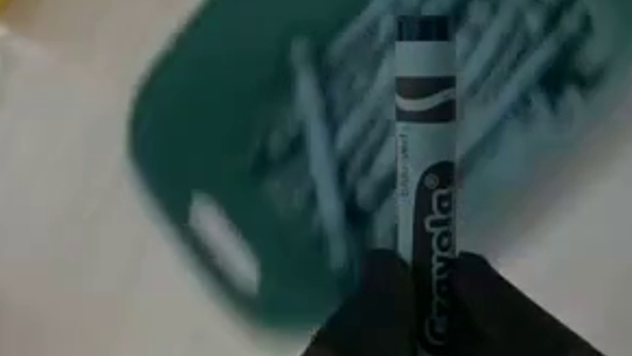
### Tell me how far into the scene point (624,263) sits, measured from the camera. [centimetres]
Roughly 20.8 centimetres.

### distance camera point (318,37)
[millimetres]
Roughly 250 millimetres.

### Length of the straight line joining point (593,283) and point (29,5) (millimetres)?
Roughly 273 millimetres.

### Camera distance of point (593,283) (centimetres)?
Roughly 21.1 centimetres.

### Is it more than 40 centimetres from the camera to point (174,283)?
No.

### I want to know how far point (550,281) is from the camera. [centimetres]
Roughly 21.7 centimetres.

